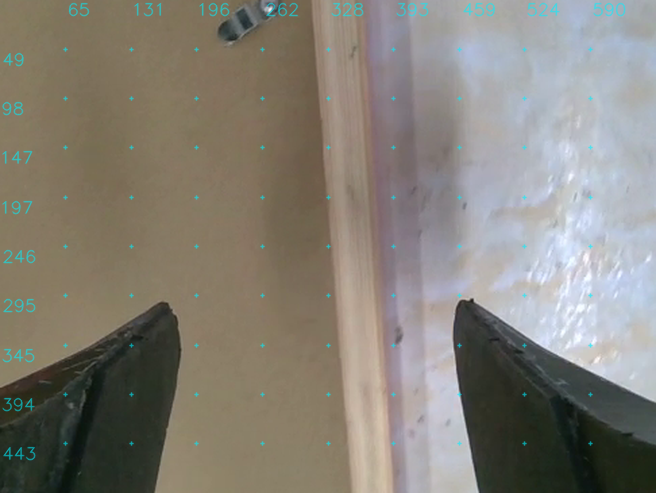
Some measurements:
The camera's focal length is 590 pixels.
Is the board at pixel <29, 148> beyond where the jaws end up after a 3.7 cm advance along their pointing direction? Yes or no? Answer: yes
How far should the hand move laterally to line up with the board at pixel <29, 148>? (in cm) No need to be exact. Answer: left: 11
